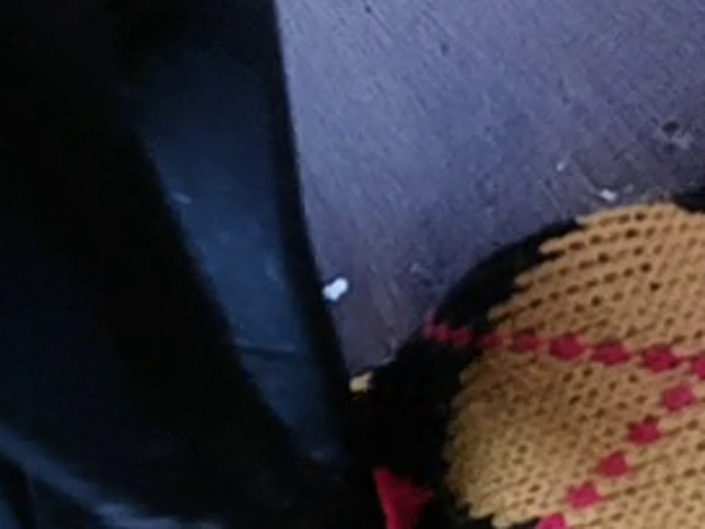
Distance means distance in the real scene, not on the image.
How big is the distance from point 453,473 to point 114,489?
0.139 feet

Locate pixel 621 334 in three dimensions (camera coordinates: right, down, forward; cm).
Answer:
(2.6, 0.6, 8.2)

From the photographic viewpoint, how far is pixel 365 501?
88 millimetres

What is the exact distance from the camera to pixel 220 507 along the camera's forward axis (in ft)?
0.20

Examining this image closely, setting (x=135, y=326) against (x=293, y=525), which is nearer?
(x=135, y=326)

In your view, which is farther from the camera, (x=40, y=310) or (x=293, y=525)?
(x=293, y=525)

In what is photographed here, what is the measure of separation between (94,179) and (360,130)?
0.07 m

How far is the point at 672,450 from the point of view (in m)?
0.08

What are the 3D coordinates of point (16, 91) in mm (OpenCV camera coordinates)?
(-17, -9, 42)

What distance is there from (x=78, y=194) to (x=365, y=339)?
0.207 ft

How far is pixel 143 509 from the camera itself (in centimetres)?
5.8

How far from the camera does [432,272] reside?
0.333ft

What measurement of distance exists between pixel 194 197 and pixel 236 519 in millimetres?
29

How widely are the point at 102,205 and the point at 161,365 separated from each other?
0.038ft

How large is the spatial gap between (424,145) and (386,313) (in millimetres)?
21

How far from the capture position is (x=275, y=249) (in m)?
0.08

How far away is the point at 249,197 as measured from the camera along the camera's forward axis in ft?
0.27

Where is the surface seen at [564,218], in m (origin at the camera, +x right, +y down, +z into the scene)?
(0.023, -0.005, 0.092)

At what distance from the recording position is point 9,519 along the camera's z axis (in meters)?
0.09

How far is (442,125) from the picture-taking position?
0.351 feet
